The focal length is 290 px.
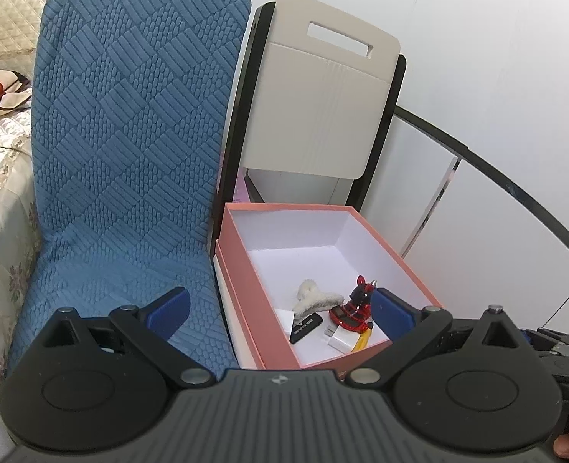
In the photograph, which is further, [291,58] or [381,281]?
[381,281]

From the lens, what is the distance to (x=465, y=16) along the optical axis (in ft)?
1.361

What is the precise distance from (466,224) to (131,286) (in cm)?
66.3

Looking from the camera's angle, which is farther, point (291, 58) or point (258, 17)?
point (291, 58)

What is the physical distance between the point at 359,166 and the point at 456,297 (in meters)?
0.370

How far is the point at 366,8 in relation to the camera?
691 millimetres

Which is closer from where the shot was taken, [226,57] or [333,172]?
[226,57]

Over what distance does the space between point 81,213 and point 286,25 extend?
51.0 centimetres

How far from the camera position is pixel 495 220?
44.9 cm

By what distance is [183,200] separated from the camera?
0.509 m

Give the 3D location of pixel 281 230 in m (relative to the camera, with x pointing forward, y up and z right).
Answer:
(0.625, 0.002, -0.006)

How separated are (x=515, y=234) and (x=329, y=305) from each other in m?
0.393

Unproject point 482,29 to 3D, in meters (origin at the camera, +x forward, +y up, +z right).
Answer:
(0.389, 0.437, 0.436)

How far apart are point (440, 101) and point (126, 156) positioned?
2.185 ft

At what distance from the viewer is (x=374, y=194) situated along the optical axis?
2.417ft

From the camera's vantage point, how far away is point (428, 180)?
1.894 ft

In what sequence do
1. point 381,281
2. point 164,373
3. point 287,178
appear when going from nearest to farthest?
point 164,373 < point 381,281 < point 287,178

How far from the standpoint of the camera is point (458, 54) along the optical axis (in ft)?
1.527

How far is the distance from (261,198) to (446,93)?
3.551 feet

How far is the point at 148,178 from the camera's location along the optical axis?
18.31 inches

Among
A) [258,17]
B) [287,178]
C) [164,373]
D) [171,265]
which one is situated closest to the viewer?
[164,373]

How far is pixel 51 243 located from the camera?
0.423 metres

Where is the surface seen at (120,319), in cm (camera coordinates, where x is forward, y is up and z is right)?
(8.2, -3.0, -5.5)
